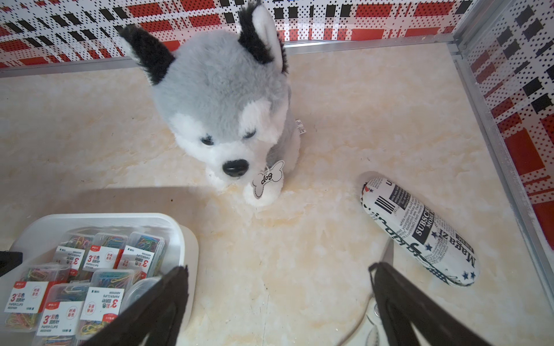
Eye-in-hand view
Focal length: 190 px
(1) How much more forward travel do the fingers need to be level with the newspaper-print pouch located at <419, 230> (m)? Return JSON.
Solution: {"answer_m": 0.132}
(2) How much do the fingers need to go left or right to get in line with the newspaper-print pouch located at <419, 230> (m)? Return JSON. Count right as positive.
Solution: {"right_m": 0.181}
